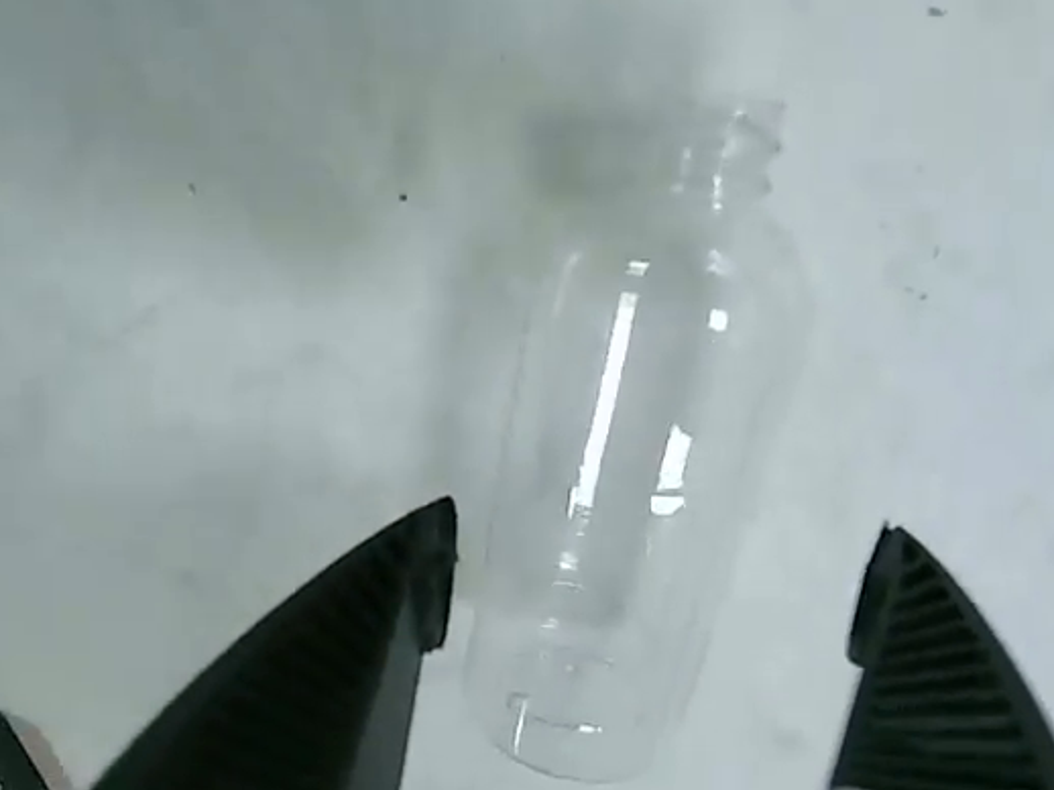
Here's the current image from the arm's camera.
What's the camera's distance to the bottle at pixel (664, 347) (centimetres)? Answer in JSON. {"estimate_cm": 16.4}
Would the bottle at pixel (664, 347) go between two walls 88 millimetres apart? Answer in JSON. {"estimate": true}
